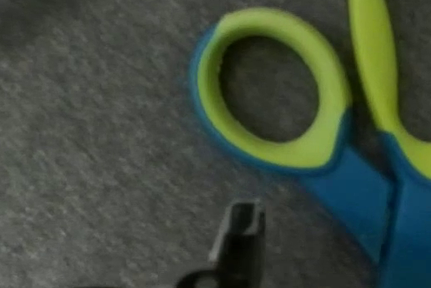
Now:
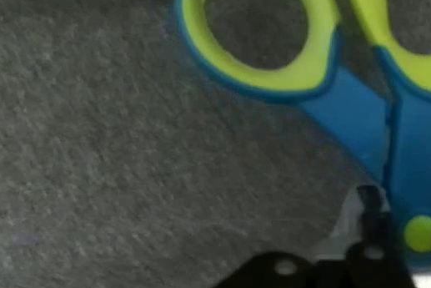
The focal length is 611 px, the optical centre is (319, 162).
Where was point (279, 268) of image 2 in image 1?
on the gripper
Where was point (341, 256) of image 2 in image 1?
on the gripper
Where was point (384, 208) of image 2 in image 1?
on the gripper
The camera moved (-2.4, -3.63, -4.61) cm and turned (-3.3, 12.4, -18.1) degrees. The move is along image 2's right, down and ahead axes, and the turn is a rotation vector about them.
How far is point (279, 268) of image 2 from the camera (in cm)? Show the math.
Same point in image 1: it moves with the camera, so can't triangulate
Depth by eye ≈ 11.8 cm
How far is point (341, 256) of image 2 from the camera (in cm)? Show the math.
Same point in image 1: it moves with the camera, so can't triangulate
Depth by eye ≈ 13.6 cm
